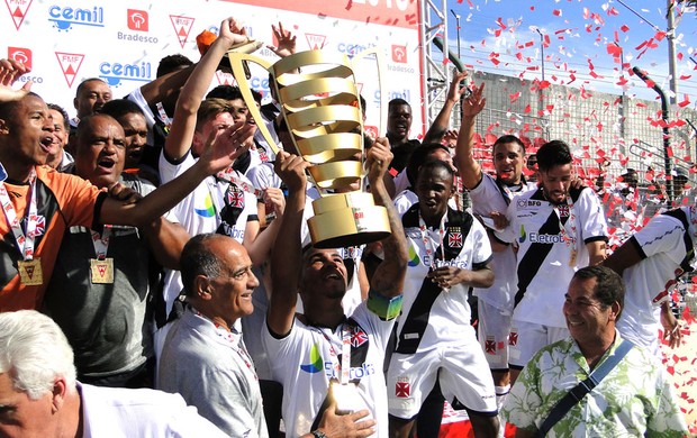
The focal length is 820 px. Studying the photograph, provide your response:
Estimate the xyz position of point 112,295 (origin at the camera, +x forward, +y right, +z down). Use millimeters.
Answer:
(3074, -888, 290)

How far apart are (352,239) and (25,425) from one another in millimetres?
1451

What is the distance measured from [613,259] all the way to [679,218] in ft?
1.52

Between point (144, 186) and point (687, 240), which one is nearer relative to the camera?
point (144, 186)

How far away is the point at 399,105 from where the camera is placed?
643cm

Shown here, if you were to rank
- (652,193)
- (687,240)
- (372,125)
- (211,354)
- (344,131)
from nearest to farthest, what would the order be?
(211,354) → (344,131) → (687,240) → (372,125) → (652,193)

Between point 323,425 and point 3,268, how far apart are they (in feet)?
4.26

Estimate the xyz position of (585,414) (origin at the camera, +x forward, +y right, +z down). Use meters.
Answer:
(3.51, 1.02, 0.84)

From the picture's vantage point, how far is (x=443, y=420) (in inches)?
219

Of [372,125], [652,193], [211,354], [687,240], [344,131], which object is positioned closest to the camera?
[211,354]

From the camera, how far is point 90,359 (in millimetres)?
3035

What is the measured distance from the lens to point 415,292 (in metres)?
4.98

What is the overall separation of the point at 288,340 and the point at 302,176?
81 cm

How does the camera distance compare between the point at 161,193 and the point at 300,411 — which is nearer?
the point at 161,193

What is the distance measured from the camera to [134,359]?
10.3ft

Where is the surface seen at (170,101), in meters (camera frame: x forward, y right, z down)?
(4.46, -0.97, -0.64)

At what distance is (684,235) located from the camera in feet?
16.0

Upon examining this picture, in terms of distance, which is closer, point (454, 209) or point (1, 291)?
point (1, 291)

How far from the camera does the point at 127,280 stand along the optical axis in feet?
10.3

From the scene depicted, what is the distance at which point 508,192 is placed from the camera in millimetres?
6160

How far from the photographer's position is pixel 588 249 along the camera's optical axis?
5.70 metres

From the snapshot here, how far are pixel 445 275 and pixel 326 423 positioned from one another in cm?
197

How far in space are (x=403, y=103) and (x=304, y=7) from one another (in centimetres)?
229
